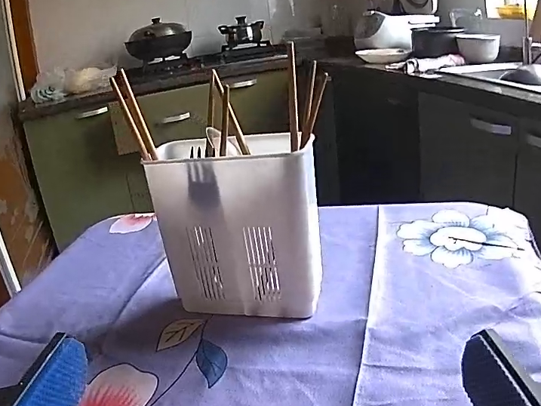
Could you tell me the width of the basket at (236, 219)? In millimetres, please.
141 mm
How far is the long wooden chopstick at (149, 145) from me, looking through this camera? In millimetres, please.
393 mm
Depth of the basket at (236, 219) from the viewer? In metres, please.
0.388 m
